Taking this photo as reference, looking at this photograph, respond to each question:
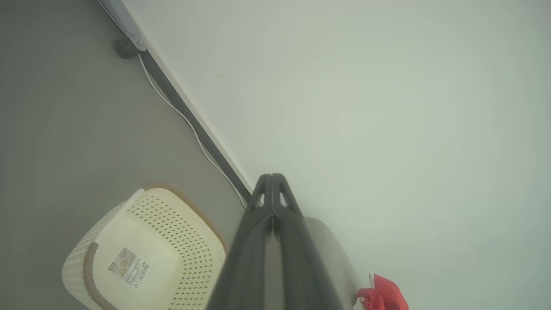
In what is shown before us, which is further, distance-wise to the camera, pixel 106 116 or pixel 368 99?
pixel 368 99

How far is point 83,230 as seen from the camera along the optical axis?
41.0 cm

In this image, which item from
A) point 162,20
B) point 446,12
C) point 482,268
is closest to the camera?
point 446,12

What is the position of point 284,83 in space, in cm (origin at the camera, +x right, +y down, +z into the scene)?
(2.2, -26.5, 69.1)

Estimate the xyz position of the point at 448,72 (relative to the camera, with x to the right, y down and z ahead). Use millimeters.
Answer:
(498, -268, 593)

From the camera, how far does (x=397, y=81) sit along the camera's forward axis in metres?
0.631

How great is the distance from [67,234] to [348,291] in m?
0.733

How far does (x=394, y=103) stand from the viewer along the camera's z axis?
0.667m

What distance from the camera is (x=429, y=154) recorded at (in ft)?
2.432

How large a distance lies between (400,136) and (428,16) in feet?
1.163

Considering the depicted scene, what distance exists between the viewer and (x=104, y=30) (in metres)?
0.604

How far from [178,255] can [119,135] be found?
36.8 cm

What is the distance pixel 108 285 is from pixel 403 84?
0.914 meters

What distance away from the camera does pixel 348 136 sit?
0.762m

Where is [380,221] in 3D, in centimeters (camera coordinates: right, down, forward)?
(47.6, 26.3, 96.6)

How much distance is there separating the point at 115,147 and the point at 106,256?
0.879 ft

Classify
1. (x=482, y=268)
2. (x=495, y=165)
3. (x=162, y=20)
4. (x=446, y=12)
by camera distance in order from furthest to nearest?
(x=482, y=268) → (x=495, y=165) → (x=162, y=20) → (x=446, y=12)

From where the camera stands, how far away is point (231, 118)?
0.795 meters

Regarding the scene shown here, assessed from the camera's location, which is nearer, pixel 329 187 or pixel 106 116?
pixel 106 116

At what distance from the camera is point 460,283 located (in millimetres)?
1086

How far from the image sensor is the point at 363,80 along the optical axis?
64.7cm

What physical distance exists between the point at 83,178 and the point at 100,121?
0.160 meters

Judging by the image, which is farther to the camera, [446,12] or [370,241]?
[370,241]
